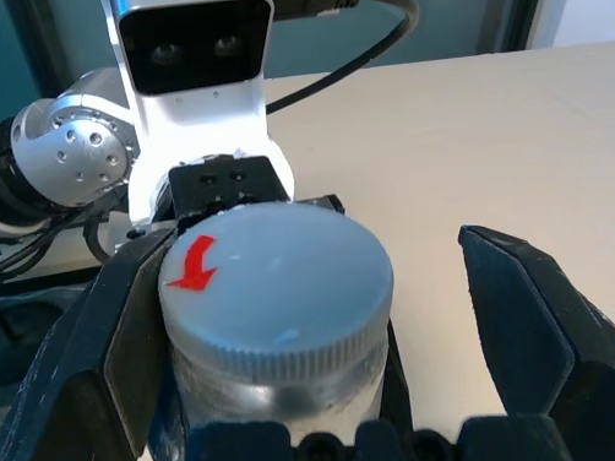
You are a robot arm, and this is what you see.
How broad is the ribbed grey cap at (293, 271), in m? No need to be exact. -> Around 0.05 m.
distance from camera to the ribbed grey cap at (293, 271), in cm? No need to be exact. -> Around 11 cm.
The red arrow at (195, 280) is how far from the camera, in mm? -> Around 101 mm.
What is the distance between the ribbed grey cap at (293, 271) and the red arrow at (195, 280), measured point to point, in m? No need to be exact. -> Around 0.02 m.
